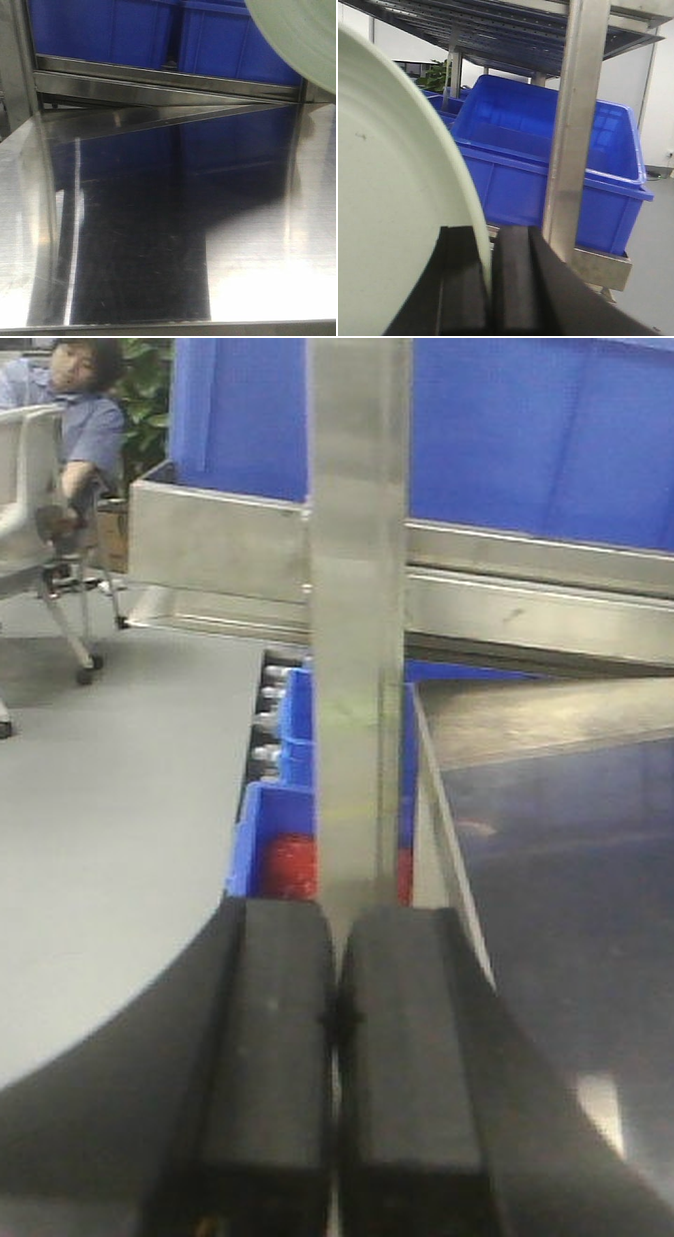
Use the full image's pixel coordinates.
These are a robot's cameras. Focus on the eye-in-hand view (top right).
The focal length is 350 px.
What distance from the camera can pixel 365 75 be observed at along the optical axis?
0.448 feet

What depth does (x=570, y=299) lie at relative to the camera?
7.4cm

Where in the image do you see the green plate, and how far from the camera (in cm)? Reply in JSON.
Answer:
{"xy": [348, 183], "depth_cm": 14.7}

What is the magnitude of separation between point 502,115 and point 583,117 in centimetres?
49.2

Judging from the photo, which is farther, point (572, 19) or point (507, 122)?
point (507, 122)

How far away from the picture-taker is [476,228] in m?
0.107

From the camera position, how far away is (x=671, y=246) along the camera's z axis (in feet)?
8.528

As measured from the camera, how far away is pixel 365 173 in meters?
0.145

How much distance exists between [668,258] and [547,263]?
8.557 ft

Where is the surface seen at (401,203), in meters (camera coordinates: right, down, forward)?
(-0.043, 0.015, 0.141)

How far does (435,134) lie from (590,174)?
621 mm

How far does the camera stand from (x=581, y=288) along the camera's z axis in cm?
7.9

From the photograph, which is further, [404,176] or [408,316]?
[404,176]

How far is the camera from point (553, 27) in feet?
2.296

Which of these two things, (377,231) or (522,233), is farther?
(377,231)

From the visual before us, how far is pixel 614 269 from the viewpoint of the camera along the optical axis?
0.732m

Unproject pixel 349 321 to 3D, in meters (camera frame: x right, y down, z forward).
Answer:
(-0.068, 0.066, 0.150)

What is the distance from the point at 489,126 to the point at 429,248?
0.940 m
